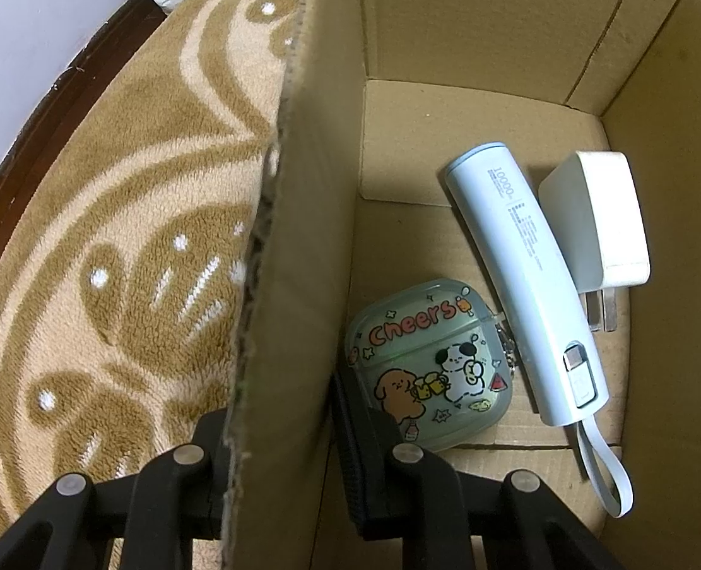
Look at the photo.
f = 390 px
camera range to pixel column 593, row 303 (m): 0.127
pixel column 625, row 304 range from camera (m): 0.147
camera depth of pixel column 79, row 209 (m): 0.184
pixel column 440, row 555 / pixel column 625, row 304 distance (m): 0.151
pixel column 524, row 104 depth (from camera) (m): 0.167
